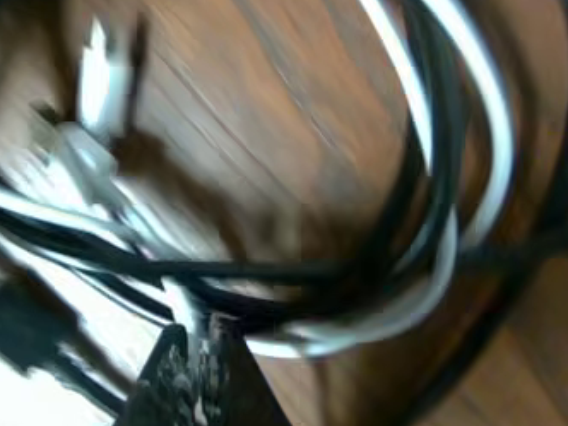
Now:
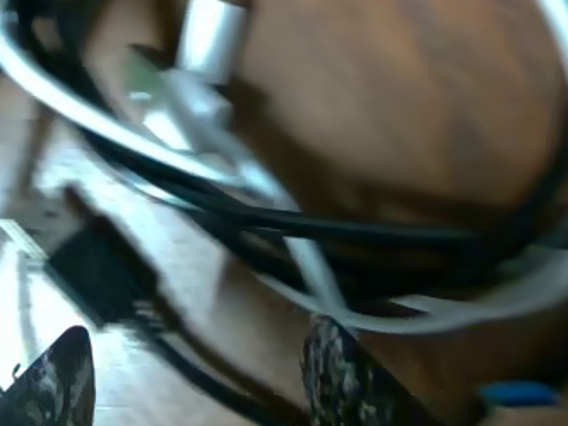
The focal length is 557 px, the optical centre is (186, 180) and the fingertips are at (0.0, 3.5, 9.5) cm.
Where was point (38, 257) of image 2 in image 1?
out of view
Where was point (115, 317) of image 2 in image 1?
[38, 361]
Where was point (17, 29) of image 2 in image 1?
out of view
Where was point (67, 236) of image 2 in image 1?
out of view
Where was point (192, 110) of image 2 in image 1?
[86, 167]
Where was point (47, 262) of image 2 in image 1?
out of view
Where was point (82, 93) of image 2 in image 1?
out of view
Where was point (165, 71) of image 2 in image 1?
[60, 132]
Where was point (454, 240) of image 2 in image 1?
[317, 275]
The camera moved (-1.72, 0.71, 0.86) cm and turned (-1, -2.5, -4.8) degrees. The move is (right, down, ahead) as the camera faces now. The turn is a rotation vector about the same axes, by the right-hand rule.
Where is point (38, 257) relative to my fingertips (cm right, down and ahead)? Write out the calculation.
Match in image 1: out of view, so can't triangulate
Estimated depth ≈ 11.7 cm
Right of the camera = (x - centre x) · depth / focal length = (38 - 186) · 11.7 / 557 = -3.1 cm
Down from the camera = (y - centre y) · depth / focal length = (257 - 180) · 11.7 / 557 = 1.6 cm
From the fingertips = (right, down, depth) - fingertips = (-3.1, 1.6, 11.7) - (0.0, 3.5, 9.5) = (-3.1, -1.9, 2.2) cm
If I closed now, would that point be between the fingertips? no
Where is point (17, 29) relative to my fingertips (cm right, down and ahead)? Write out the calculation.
Match in image 1: out of view, so can't triangulate
Estimated depth ≈ 10.1 cm
Right of the camera = (x - centre x) · depth / focal length = (17 - 186) · 10.1 / 557 = -3.1 cm
Down from the camera = (y - centre y) · depth / focal length = (29 - 180) · 10.1 / 557 = -2.7 cm
From the fingertips = (right, down, depth) - fingertips = (-3.1, -2.7, 10.1) - (0.0, 3.5, 9.5) = (-3.1, -6.2, 0.6) cm
If I closed now, would that point be between the fingertips? no
